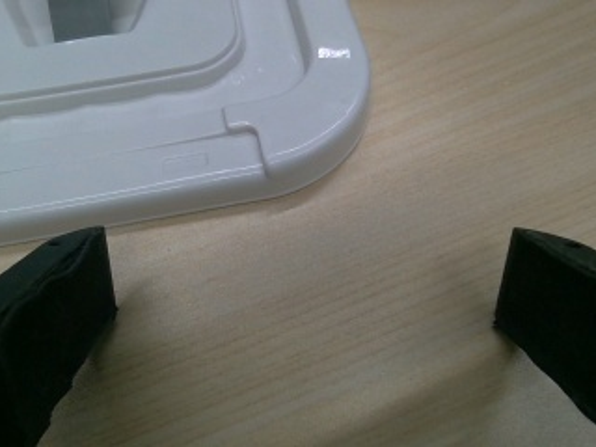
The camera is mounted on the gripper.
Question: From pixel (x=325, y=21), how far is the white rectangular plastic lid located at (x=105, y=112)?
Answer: 7.3 cm.

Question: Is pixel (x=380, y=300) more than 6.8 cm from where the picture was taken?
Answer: Yes.

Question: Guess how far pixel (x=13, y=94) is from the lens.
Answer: 11.0 cm.

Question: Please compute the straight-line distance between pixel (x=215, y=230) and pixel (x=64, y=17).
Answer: 8.1 cm.

